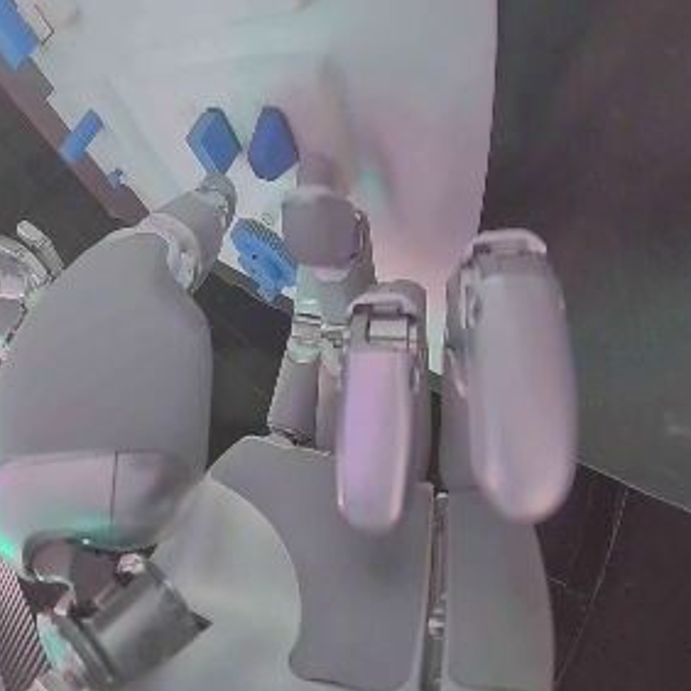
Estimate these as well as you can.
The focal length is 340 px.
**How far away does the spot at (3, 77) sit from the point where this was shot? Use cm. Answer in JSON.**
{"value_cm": 26.3}

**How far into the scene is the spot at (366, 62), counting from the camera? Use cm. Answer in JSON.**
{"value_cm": 8.6}

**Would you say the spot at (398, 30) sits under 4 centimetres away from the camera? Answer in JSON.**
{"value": false}

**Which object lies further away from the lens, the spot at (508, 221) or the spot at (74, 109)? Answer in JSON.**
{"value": "spot at (74, 109)"}

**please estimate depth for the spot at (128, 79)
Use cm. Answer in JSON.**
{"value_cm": 13.8}

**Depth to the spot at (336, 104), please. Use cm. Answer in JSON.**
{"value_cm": 10.2}

